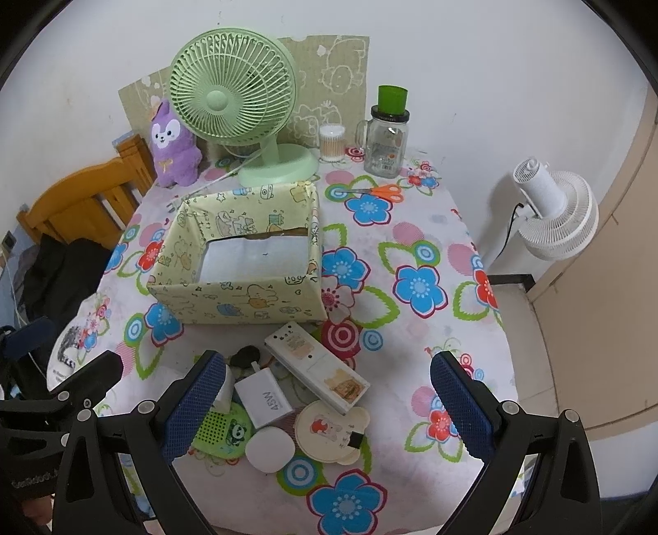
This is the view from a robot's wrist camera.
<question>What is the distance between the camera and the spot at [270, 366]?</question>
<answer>28.5 centimetres</answer>
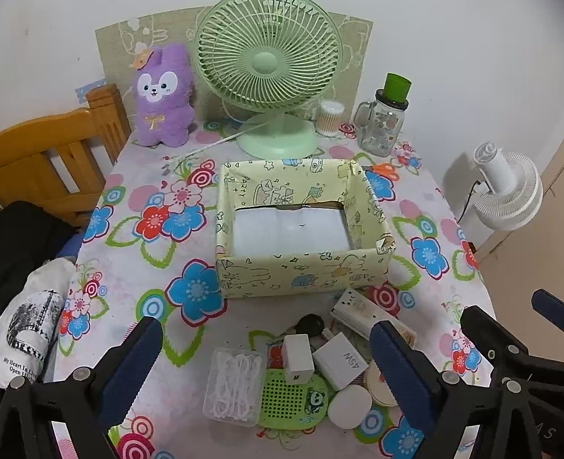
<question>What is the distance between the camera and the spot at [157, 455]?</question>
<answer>18.8 centimetres</answer>
